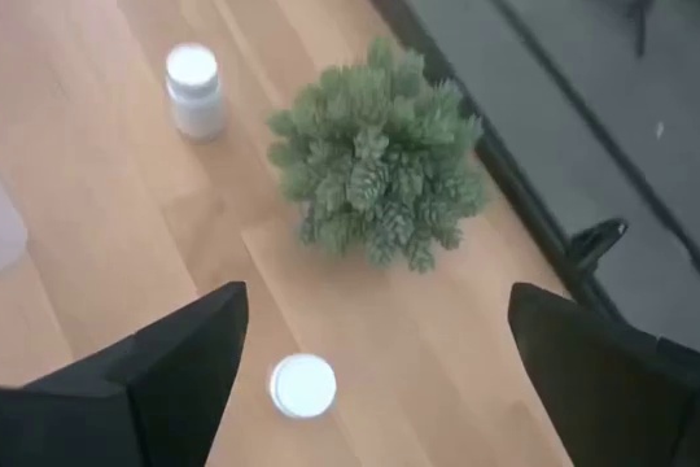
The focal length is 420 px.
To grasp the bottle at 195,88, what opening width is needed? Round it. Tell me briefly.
Approximately 4 centimeters.

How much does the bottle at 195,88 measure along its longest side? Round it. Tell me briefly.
Roughly 8 centimeters.

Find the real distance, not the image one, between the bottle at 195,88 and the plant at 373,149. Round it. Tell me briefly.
~15 centimeters

